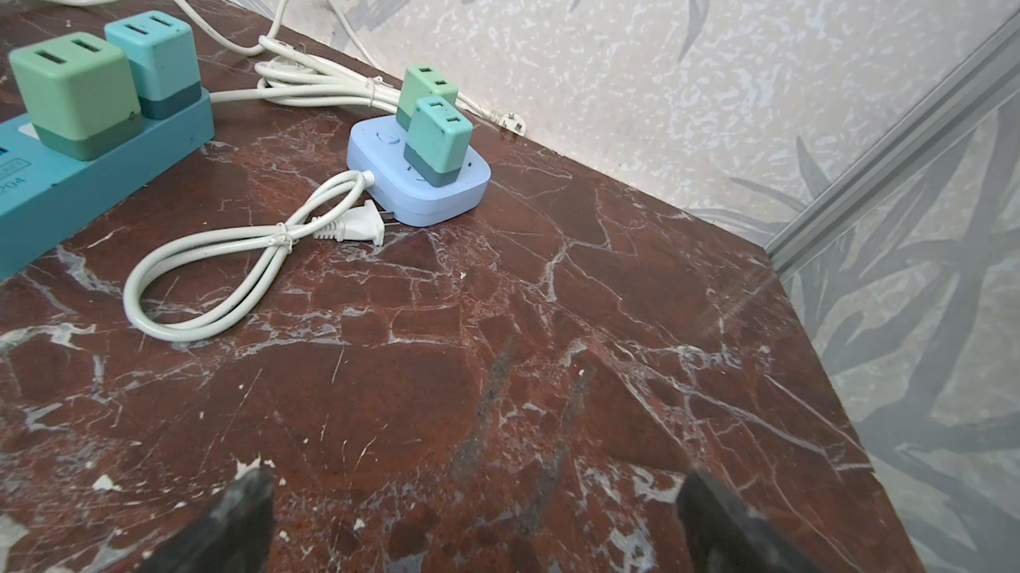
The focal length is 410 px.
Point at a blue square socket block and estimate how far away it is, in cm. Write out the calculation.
Pixel: (420, 204)
Edge pixels: (348, 148), (479, 202)
Size in the image = sqrt((479 - 348)**2 + (202 - 148)**2) = 142 px
Physical size ~ 10.9 cm
Distance = focal length * physical size / size in the image = 410 * 10.9 / 142 = 31.5 cm
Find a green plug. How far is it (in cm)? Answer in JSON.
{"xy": [75, 79], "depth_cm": 18.8}
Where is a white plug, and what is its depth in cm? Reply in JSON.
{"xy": [360, 224], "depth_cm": 27.2}
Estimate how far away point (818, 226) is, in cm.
47.5
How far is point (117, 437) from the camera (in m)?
0.17
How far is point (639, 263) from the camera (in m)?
0.39
